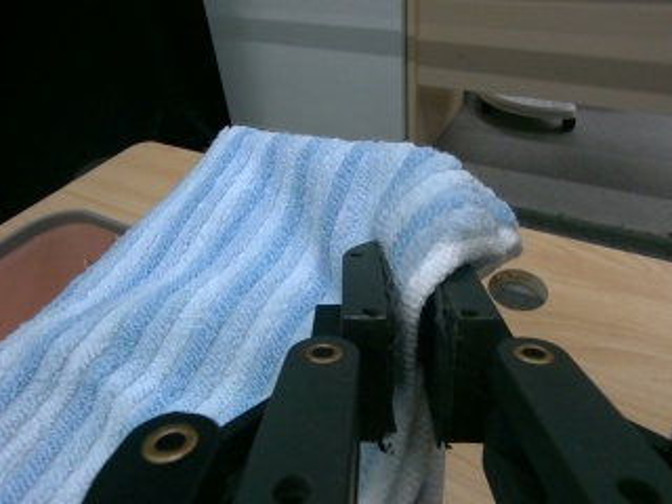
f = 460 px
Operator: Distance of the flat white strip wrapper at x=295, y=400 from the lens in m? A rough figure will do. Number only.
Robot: flat white strip wrapper not visible
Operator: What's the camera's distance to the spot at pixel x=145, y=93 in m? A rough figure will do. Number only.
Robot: 1.5
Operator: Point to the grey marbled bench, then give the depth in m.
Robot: not visible
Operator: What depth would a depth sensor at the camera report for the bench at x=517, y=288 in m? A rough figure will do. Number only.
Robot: 0.4
